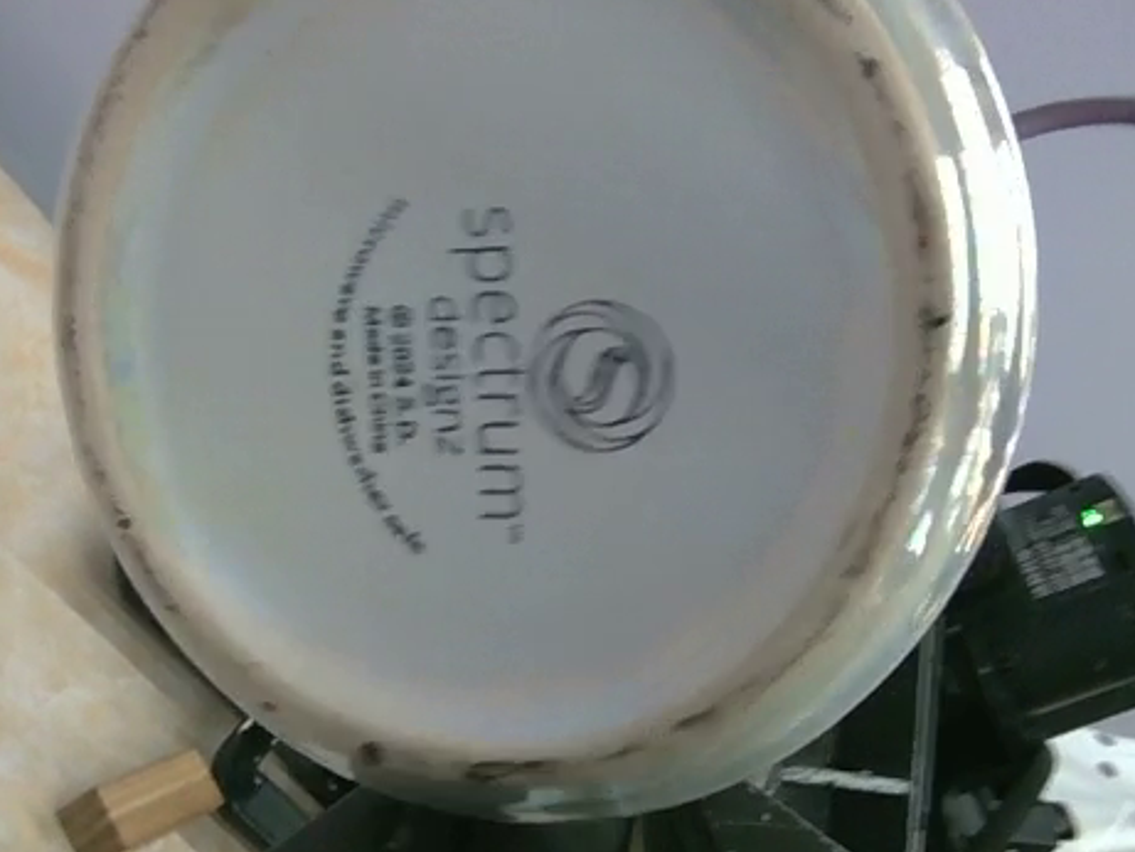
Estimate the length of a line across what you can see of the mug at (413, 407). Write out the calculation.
True size ≈ 8.7 cm
Edge pixels: (67, 407), (1020, 407)
Apparent size = 1020 - 67 = 953 px
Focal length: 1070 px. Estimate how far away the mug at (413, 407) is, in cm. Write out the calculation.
Distance from the camera = focal length * true size / apparent size = 1070 * 8.7 / 953 = 9.8 cm
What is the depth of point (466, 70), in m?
0.093
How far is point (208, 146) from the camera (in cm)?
9.5
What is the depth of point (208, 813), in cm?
51.1
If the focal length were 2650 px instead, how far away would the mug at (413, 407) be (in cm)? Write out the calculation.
Distance from the camera = focal length * true size / apparent size = 2650 * 8.7 / 953 = 24.2 cm
